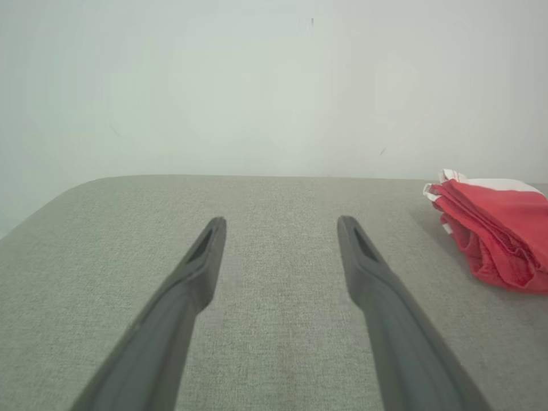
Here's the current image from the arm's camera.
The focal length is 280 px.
which nearer the spot at pixel (195,382) or the spot at pixel (455,60)	the spot at pixel (195,382)
camera proximity the spot at pixel (479,363) vs the spot at pixel (188,61)	the spot at pixel (479,363)
the spot at pixel (27,387) camera distance	19cm
the spot at pixel (392,259) depth value	29cm
the spot at pixel (88,305) depth value	25cm
